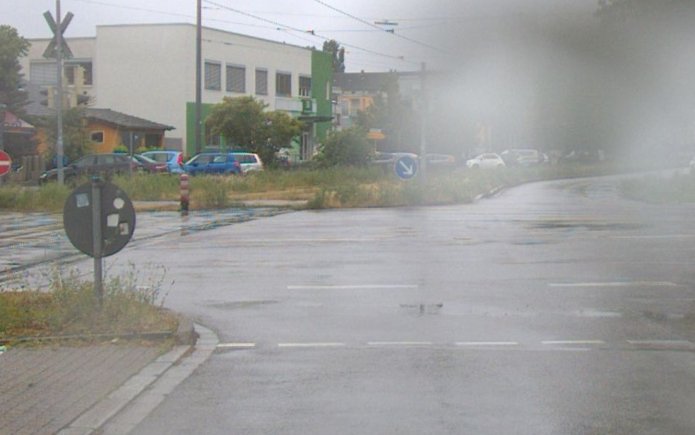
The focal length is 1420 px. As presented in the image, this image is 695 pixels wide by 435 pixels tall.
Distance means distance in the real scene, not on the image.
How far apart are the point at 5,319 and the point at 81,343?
768 mm

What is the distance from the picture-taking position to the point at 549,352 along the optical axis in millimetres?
10643

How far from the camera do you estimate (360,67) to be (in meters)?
36.1

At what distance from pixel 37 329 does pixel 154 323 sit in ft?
2.93

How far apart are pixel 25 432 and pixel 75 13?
106 ft

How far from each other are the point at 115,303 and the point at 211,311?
176cm

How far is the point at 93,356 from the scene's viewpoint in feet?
33.1

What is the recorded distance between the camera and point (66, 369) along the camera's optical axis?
9.66 metres

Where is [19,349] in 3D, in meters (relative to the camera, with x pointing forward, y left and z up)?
(10.45, 2.36, -0.90)

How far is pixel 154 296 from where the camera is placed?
12.4 m

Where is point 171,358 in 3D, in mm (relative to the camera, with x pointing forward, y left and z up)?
(10436, 1269, -968)

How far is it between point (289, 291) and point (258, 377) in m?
5.52

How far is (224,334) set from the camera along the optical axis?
11.6 m

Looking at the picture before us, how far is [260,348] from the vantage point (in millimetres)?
10735

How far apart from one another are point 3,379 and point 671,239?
1428 centimetres

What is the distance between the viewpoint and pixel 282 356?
1019 cm

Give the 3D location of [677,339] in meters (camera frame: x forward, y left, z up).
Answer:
(11.37, -2.65, -0.93)

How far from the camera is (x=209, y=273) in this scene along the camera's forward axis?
16.8m
